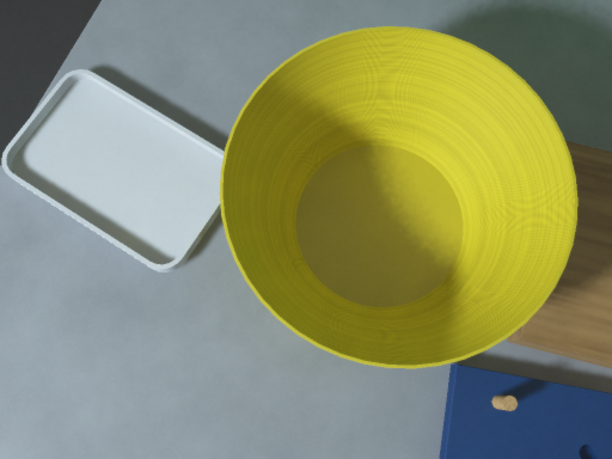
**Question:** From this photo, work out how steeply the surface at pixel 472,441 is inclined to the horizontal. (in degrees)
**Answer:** approx. 0°

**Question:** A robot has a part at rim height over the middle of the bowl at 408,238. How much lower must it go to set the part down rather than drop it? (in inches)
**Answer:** approx. 3.4 inches

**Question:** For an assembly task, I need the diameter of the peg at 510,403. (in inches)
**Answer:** approx. 0.3 inches

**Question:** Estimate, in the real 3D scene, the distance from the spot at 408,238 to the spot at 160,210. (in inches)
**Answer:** approx. 6.9 inches

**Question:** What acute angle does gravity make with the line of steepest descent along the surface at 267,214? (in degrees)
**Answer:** approx. 26°

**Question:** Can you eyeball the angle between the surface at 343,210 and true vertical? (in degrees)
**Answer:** approx. 90°

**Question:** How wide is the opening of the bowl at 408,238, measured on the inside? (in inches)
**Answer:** approx. 7.8 inches

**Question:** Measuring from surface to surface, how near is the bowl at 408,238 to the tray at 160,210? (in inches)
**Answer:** approx. 1.5 inches

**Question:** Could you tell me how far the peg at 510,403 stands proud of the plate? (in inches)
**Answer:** approx. 0.8 inches

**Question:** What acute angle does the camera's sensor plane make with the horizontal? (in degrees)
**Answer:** approx. 14°

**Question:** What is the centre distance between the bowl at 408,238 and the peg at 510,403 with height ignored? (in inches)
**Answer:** approx. 5.5 inches

